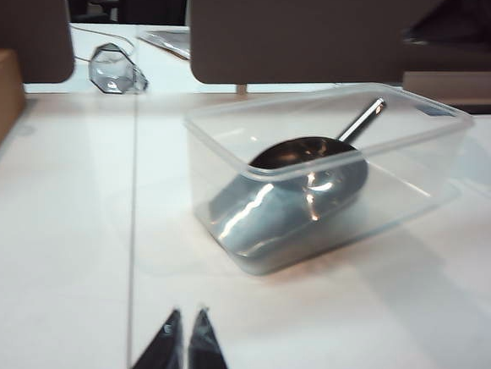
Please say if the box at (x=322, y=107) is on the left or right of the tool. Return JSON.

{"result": "right"}

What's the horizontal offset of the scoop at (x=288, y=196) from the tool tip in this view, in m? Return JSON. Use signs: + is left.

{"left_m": -0.055}

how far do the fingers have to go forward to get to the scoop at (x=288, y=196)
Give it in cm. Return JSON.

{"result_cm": 19.0}

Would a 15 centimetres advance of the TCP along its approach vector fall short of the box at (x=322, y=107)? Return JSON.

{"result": true}

